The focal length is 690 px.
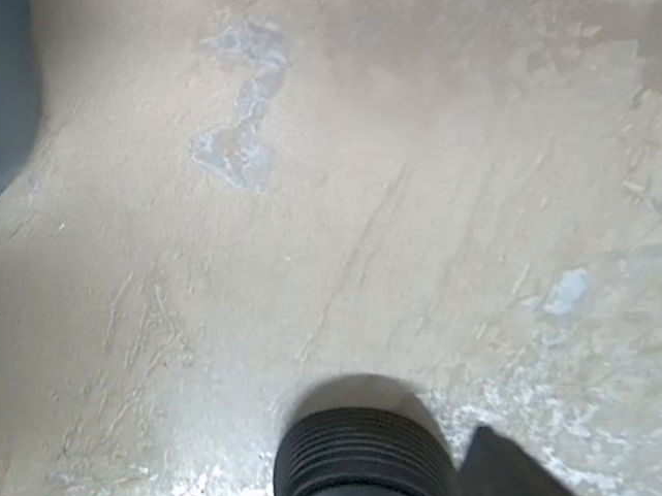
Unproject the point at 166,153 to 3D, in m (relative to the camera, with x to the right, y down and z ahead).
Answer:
(-0.061, -0.033, 0.257)

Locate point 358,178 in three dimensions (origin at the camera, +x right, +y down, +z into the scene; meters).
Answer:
(0.008, -0.023, 0.256)

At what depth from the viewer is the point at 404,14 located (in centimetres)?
24.9

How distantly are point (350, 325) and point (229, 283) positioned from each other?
0.04 metres

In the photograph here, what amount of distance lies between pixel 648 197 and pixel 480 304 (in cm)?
5.9

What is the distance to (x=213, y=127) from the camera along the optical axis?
255 millimetres

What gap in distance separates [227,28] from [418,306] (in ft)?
0.37

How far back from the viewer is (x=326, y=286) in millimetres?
261

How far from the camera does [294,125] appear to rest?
0.835ft

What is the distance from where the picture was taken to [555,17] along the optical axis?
24.9 centimetres

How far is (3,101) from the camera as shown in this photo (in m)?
0.21

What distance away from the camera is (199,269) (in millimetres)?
262

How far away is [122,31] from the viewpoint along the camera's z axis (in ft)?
0.82

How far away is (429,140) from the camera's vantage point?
254 millimetres

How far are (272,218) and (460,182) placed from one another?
6.4cm

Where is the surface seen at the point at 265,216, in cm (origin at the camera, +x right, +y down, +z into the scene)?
(-2.4, -1.1, 25.9)

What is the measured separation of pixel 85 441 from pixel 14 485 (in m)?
0.04

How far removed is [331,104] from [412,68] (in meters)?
0.03
